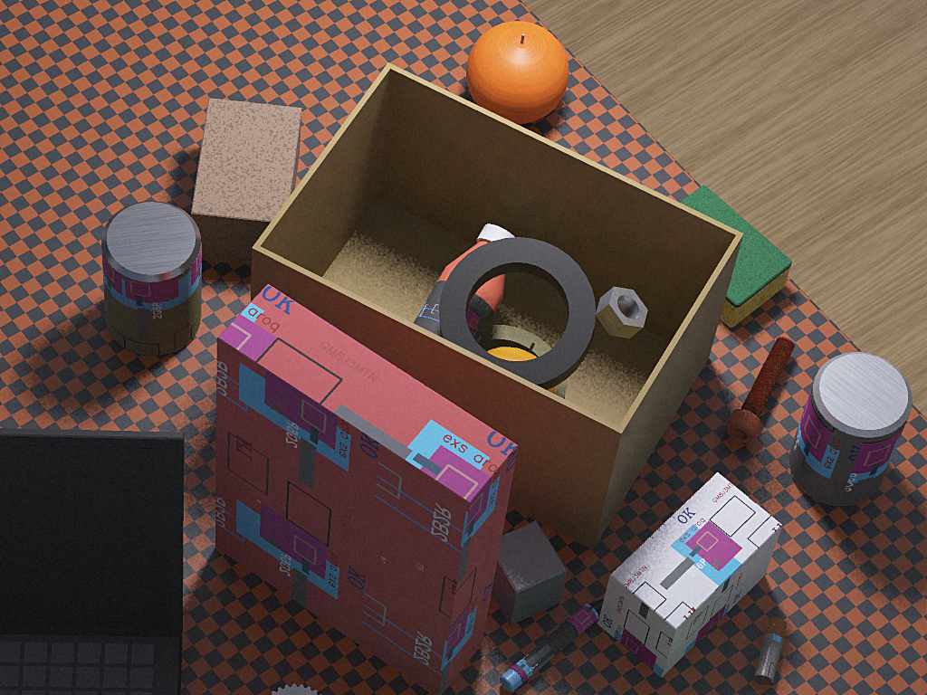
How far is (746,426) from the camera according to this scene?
2156 mm

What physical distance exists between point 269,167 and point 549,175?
0.228 meters

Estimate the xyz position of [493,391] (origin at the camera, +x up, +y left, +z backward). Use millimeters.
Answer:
(-31, -22, -2015)

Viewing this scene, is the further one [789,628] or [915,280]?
[915,280]

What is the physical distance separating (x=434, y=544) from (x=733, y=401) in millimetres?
409

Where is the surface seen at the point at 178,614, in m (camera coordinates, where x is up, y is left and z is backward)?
(-0.191, 0.204, -2.022)

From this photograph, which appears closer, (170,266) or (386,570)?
(386,570)

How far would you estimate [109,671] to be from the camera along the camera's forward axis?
201.6cm

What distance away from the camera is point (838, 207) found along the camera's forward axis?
128.20 inches

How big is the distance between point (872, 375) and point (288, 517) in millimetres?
450

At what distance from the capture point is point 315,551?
6.528ft

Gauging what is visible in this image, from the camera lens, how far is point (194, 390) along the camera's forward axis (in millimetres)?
2163

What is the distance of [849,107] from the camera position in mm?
3337

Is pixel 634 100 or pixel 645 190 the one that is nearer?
pixel 645 190

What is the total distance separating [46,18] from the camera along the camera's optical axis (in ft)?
7.699

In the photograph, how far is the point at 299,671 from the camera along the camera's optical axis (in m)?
2.042

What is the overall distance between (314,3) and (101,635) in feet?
2.036

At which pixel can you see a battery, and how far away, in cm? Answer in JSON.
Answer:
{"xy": [770, 651], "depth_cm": 206.5}
